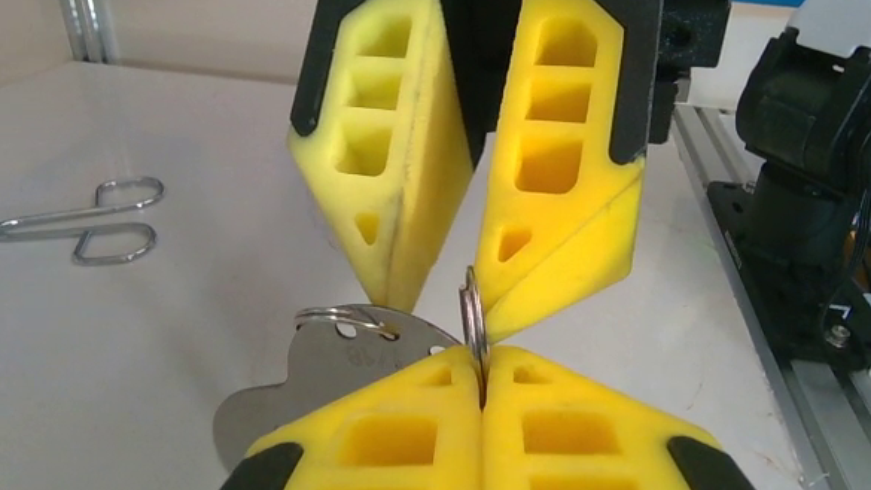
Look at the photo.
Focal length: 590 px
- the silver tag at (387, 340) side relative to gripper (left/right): left
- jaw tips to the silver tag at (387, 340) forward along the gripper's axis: 1.3 cm
